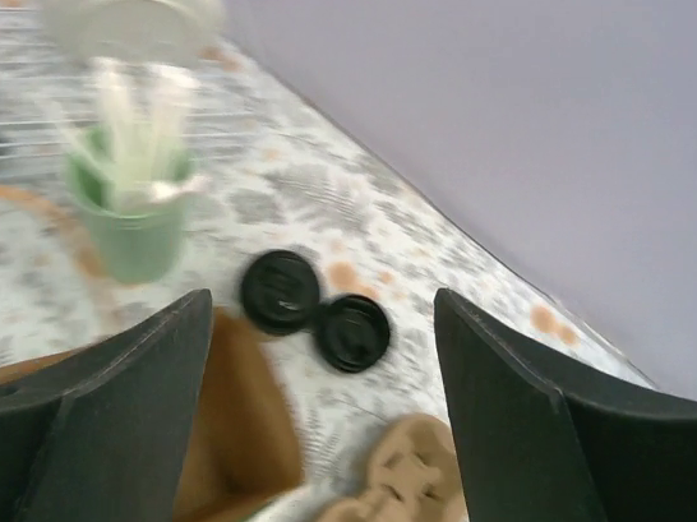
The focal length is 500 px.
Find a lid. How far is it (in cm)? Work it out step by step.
Pixel: (278, 285)
Opposite edges: (267, 253), (293, 332)
Span in pixels = sqrt((293 - 267)^2 + (332 - 253)^2) = 83 px
Real span: about 8.1 cm
Distance from the camera = focal length * real span / span in pixels = 500 * 8.1 / 83 = 48.8 cm
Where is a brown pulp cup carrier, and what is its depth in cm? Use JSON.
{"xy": [411, 498], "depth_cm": 51.2}
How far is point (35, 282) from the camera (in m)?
0.524
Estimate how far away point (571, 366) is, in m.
0.089
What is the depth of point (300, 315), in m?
0.483
